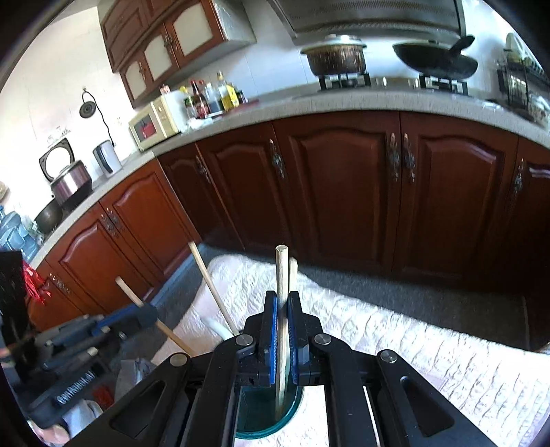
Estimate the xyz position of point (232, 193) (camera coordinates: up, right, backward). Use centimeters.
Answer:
(23.5, -20.0, -94.2)

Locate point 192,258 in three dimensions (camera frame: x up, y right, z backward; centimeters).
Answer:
(-9.8, -58.4, -139.3)

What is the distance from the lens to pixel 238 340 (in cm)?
7.9

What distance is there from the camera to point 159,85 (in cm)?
94.8

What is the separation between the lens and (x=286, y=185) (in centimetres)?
77.6

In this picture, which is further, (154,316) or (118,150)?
(118,150)

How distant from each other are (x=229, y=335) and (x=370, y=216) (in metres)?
0.65

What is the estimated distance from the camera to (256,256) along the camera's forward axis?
1235 mm

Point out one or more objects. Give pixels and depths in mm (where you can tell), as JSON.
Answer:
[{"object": "white handle", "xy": [217, 327], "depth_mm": 193}, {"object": "cup", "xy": [261, 420]}]

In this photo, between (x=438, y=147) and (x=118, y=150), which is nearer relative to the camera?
(x=438, y=147)

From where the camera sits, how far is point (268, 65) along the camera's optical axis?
2.900 feet

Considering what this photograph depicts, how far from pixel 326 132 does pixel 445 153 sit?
0.36 m

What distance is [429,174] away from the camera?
475mm

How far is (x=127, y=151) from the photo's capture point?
124.6 cm

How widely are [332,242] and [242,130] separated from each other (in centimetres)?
57.4

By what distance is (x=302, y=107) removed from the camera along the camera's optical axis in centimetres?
51.6

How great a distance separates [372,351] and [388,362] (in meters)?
0.22

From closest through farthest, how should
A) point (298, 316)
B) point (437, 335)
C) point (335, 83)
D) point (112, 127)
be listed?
1. point (298, 316)
2. point (437, 335)
3. point (335, 83)
4. point (112, 127)
